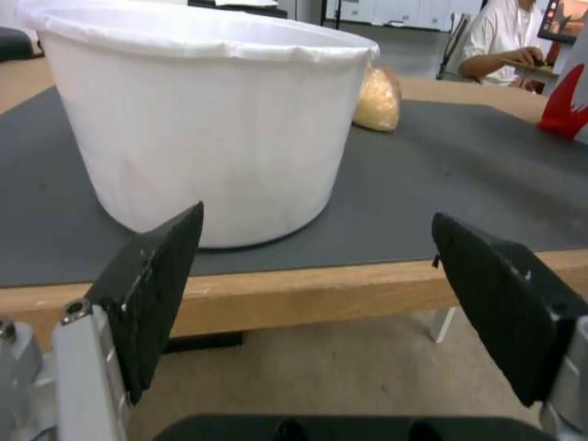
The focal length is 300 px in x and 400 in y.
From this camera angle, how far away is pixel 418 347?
1.205 m

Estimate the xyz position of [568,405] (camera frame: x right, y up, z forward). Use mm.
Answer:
(69, -35, 74)

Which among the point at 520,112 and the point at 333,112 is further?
the point at 520,112

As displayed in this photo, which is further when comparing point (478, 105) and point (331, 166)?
point (478, 105)

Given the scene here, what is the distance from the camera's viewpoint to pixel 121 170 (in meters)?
0.183

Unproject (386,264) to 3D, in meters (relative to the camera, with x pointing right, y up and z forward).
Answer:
(0.067, -0.023, 0.214)

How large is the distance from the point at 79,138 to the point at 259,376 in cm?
98.2

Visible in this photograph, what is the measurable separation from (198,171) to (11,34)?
589mm

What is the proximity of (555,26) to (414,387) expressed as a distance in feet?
4.327

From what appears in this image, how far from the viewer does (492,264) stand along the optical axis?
0.095 meters

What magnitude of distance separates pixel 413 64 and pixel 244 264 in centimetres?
366.6

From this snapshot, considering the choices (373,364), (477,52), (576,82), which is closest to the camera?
(576,82)

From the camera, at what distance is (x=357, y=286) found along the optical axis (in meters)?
0.199

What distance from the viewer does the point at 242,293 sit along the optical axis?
7.26 inches

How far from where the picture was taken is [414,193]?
0.286 metres

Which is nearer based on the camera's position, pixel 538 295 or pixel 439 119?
pixel 538 295

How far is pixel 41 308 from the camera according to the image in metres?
0.159

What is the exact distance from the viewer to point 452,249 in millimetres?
117

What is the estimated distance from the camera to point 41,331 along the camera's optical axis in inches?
6.33

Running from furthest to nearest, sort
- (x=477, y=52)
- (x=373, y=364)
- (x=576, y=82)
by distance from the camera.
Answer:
(x=477, y=52) > (x=373, y=364) > (x=576, y=82)

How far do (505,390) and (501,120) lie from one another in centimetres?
93.9

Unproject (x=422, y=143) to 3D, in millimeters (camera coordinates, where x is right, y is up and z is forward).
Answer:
(170, 79, 392)

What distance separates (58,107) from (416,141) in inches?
17.78
